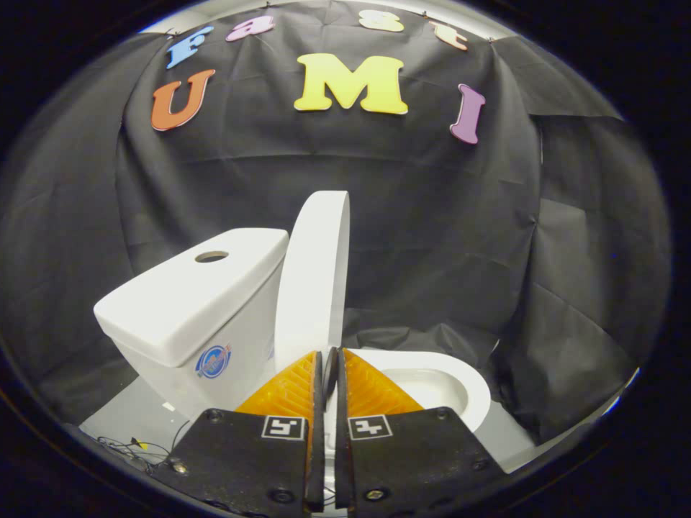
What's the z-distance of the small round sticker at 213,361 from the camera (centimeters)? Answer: It's about 17.3 cm away.
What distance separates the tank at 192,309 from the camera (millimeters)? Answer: That's 157 mm.
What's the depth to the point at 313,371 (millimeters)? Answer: 112 mm from the camera.
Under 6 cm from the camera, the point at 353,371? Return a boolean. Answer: false
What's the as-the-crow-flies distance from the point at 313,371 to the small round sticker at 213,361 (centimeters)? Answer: Roughly 13.0 cm.
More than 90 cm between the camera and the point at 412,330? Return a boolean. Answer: true
